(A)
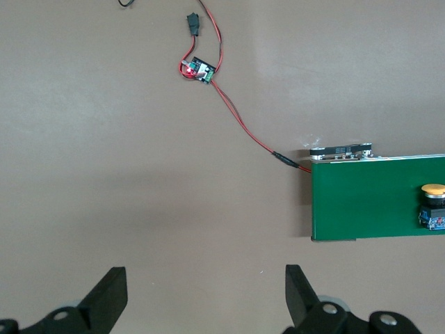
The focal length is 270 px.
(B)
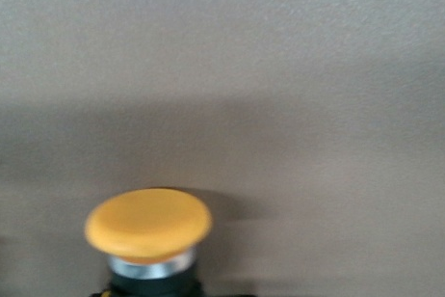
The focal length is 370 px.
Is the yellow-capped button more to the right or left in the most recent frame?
Left
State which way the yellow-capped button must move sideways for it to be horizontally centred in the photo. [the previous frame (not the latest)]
Left
